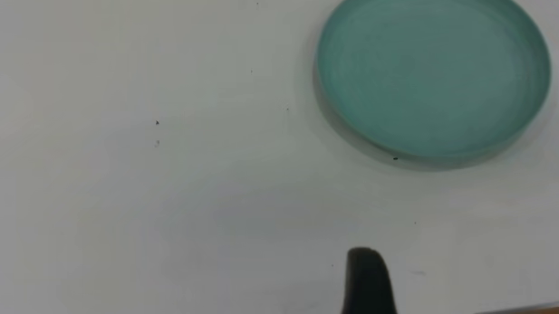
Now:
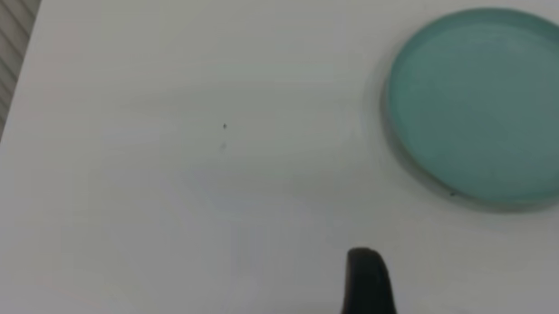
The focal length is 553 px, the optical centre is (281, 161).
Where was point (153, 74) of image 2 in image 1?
[75, 80]
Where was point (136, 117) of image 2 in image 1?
[61, 125]
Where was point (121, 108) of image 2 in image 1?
[44, 118]
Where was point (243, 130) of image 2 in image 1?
[176, 124]
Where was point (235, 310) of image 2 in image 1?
[187, 308]
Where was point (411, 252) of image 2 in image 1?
[361, 222]
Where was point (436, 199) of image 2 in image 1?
[379, 166]
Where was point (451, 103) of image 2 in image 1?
[382, 70]
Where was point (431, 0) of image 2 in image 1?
out of view
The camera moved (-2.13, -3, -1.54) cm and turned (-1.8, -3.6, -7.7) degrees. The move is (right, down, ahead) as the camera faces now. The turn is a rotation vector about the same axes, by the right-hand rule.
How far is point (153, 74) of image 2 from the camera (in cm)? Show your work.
Match in image 1: (75, 80)
Lens distortion: small
Corrected for the turn = (75, 80) rotated by (1.8, 3.6, 7.7) degrees = (126, 40)
Disparity in y = 40 - 74 = -34 px
Pixels from centre = 40 - 161 = -121 px
Depth = (focal length × move down - pixels from centre × move ahead) / disparity = (553 × (-3) - (-121) × (-1.54)) / (-34) = (-1659 - 186.34) / (-34) = -1845.34 / (-34) = 54.3 cm
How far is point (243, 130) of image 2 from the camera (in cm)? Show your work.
Match in image 1: (176, 124)
Lens distortion: small
Corrected for the turn = (176, 124) rotated by (1.8, 3.6, 7.7) degrees = (218, 96)
Disparity in y = 96 - 130 = -34 px
Pixels from centre = 96 - 161 = -65 px
Depth = (focal length × move down - pixels from centre × move ahead) / disparity = (553 × (-3) - (-65) × (-1.54)) / (-34) = (-1659 - 100.1) / (-34) = -1759.1 / (-34) = 51.7 cm
